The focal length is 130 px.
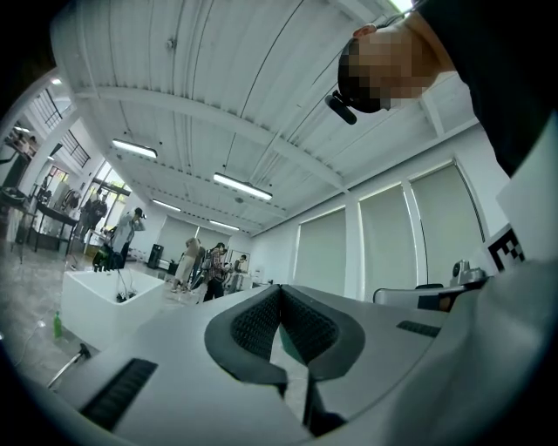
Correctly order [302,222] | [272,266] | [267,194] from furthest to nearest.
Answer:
[272,266] → [302,222] → [267,194]

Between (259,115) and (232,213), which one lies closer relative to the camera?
(259,115)

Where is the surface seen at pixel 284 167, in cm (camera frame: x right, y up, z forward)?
(9.9, 97.0, 227.3)

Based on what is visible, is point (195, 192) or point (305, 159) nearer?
point (305, 159)

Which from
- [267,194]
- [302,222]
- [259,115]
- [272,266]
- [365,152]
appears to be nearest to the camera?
[259,115]

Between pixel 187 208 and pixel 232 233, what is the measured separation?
6.546 ft

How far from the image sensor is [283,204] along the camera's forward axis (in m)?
3.545

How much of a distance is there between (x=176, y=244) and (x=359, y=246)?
228.52 inches

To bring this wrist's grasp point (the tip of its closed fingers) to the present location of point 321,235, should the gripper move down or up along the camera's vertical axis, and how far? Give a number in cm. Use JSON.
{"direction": "down", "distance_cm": 26.4}

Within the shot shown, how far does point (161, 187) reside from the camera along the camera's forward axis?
3505 mm

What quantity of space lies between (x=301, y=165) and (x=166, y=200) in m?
4.782

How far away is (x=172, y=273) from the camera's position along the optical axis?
4507 millimetres

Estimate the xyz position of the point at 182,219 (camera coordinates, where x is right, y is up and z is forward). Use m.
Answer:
(-3.693, 0.057, 4.409)

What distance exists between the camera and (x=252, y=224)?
517.4 centimetres

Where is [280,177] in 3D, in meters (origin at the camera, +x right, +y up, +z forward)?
(0.023, 0.877, 2.535)

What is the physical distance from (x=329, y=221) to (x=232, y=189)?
2449 mm

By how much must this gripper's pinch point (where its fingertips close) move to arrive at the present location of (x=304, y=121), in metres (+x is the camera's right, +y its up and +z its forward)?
(0.318, 1.332, 1.324)

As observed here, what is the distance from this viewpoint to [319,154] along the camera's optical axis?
1889 mm

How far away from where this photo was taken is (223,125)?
1.398 meters

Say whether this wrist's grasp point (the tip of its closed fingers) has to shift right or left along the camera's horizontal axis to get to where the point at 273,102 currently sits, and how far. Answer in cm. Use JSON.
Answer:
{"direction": "left", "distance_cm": 7.6}

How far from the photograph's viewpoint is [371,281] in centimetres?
167.0

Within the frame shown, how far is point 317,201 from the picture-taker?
278.9 centimetres

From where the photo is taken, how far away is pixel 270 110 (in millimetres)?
1350

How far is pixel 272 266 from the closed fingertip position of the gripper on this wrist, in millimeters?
4132

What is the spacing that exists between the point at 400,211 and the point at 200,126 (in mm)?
3316

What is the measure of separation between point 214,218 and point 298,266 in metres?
3.434
